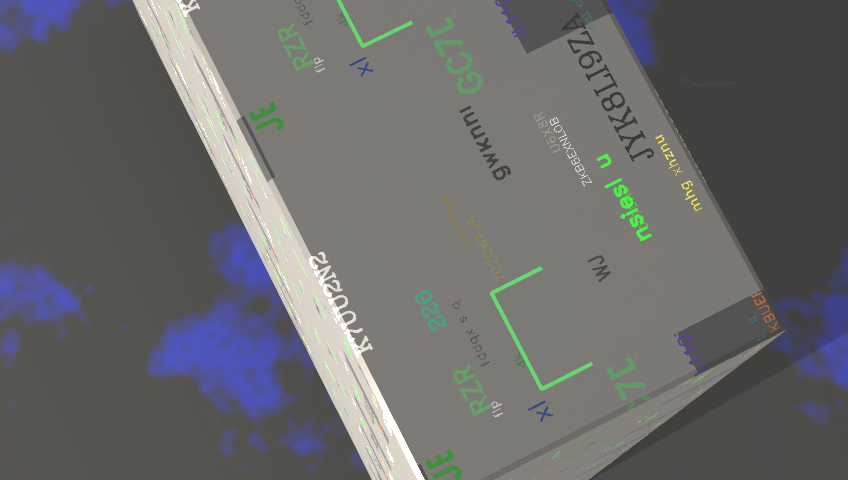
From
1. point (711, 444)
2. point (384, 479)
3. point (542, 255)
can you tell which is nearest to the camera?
point (542, 255)

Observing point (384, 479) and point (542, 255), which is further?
point (384, 479)

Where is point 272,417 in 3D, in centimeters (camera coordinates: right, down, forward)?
(-4.5, 5.2, 56.8)

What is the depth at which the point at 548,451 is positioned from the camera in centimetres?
25.5

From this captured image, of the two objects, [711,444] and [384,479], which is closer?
[384,479]

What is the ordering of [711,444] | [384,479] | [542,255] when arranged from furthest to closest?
1. [711,444]
2. [384,479]
3. [542,255]

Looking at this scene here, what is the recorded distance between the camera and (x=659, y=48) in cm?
59.1

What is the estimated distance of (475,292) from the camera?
25.8 cm

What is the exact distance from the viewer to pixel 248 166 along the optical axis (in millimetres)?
302

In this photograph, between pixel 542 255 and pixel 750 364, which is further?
pixel 750 364

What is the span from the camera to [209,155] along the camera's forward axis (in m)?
0.581

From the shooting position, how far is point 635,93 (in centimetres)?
26.4

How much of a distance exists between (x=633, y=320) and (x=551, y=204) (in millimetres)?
19

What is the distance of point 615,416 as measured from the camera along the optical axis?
0.840ft

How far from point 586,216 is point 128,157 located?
13.46 inches

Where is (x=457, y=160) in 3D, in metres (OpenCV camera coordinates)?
(0.005, -0.011, 0.262)

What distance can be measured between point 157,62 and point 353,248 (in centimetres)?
34.2

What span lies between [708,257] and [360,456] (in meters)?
0.312

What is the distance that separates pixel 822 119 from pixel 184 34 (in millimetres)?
332

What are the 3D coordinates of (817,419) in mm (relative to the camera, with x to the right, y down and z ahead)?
(116, 53, 570)

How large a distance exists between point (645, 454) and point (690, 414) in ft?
0.059

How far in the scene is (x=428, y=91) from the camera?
0.264 meters

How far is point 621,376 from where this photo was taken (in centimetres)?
25.6
